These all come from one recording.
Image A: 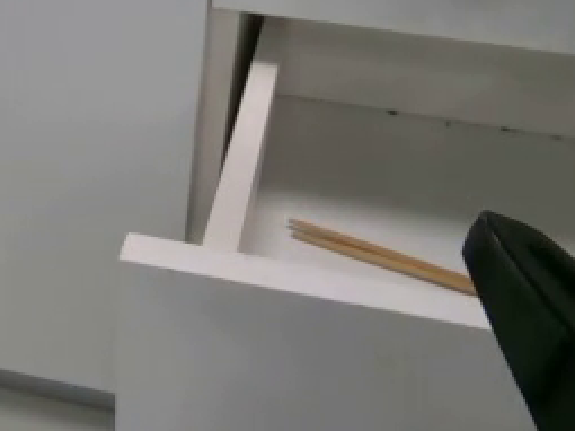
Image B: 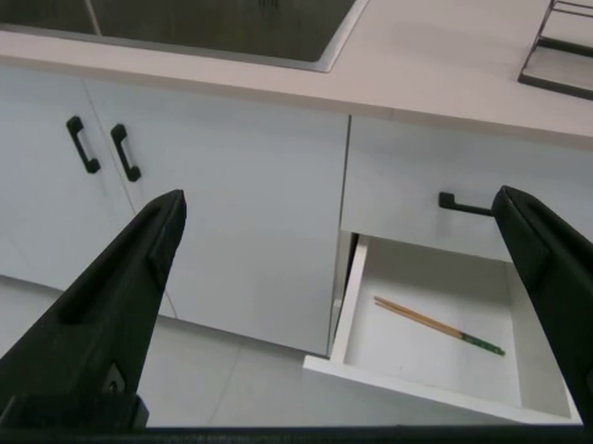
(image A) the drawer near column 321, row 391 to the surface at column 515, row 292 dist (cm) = 23
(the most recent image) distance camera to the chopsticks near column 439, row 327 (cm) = 73
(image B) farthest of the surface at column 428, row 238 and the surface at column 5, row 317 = surface at column 5, row 317
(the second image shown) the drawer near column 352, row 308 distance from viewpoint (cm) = 60
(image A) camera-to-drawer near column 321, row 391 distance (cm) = 34
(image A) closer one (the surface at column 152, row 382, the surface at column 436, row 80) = surface at column 152, row 382
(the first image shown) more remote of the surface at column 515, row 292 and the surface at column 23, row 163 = surface at column 23, row 163
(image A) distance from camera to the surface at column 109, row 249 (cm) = 62
